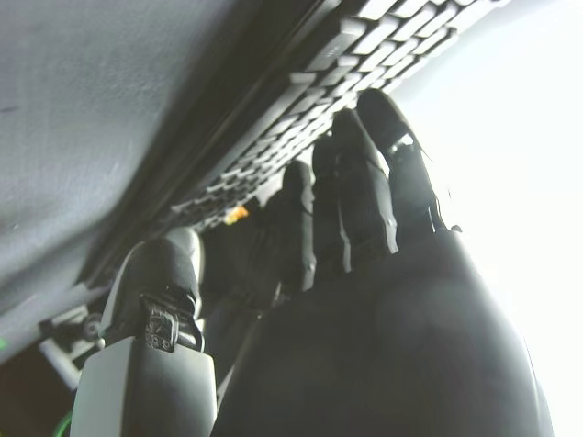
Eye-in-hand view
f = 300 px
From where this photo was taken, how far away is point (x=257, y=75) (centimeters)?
approximately 10.4 centimeters
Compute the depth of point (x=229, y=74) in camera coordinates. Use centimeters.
approximately 11.0 centimeters
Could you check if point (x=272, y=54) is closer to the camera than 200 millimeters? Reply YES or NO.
YES
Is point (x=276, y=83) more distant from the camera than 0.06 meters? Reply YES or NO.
YES
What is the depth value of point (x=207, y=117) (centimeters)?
approximately 12.5 centimeters
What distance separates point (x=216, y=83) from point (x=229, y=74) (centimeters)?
approximately 0.8 centimeters
